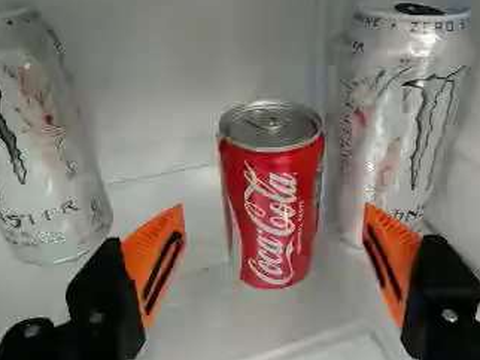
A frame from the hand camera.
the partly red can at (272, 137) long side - 4.4 inches
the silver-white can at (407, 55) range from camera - 6.3 inches
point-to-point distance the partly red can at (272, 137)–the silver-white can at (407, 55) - 2.9 inches
